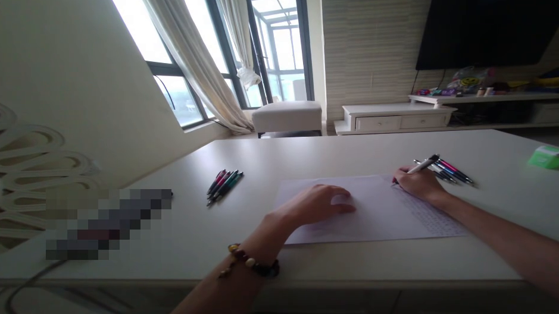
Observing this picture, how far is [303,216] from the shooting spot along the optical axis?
26.3 cm

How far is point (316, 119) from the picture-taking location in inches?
75.67

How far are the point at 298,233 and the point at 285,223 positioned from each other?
60mm

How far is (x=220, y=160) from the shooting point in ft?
7.532

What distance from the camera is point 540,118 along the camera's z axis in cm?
128.8

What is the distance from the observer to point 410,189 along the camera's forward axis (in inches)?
11.80

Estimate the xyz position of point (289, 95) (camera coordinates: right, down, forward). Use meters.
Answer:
(0.309, -2.290, 5.422)

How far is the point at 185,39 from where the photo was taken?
1.650m

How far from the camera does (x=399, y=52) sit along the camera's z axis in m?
1.572

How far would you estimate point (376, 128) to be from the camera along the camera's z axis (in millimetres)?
1506

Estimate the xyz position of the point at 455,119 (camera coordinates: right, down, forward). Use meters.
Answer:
(1.636, -0.465, 1.482)

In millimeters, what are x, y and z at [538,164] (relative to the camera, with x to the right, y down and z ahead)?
(636, 25, 348)

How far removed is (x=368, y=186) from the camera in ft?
1.264
